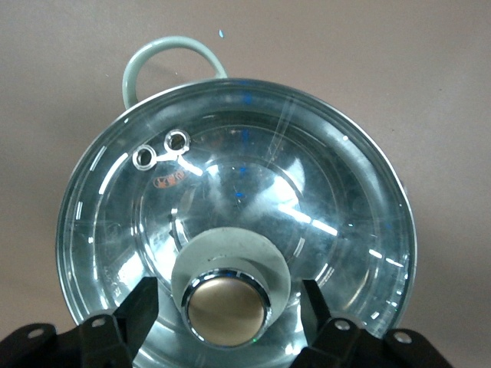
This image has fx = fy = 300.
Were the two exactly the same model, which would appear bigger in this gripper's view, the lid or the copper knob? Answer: The copper knob
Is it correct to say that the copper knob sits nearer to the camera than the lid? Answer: Yes
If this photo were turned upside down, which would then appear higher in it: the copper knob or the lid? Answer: The copper knob
